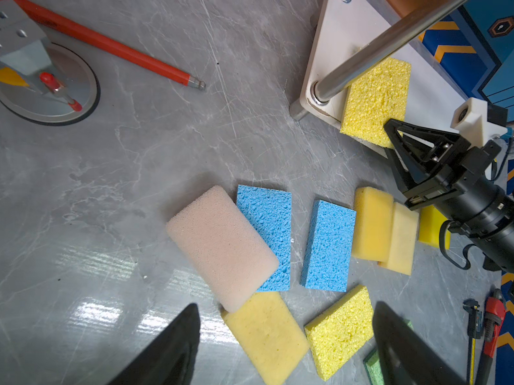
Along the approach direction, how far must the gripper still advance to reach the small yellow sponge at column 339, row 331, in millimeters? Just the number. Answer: 143
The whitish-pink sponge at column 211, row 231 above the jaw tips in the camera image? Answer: yes
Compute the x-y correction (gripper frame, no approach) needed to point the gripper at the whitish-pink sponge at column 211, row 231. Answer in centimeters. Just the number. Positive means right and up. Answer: (-7.7, -5.2)
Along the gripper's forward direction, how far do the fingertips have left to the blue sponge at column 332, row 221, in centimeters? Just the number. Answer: 22.0
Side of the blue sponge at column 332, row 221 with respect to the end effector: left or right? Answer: right
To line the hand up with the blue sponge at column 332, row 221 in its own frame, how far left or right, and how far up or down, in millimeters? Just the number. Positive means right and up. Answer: (74, -102)
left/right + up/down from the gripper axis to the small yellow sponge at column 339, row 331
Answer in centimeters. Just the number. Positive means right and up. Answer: (8.2, -23.7)
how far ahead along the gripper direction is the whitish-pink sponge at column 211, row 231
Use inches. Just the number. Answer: 5.1
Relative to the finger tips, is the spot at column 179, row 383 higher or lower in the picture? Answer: lower
